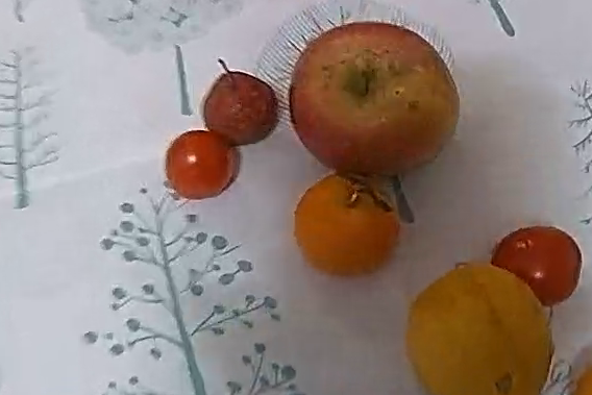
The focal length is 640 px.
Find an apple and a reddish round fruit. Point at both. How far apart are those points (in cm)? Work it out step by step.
Apple: pixel (374, 96), depth ≈ 22.8 cm
Reddish round fruit: pixel (542, 255), depth ≈ 24.5 cm
Gap across the image ≈ 8.7 cm
Depth gap = 24.5 − 22.8 = 1.7 cm
Total distance = √(gap across the image² + depth gap²) = √(8.7² + 1.7²) = 8.9 cm
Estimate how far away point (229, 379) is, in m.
0.240
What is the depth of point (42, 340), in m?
0.234
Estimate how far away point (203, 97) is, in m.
0.279
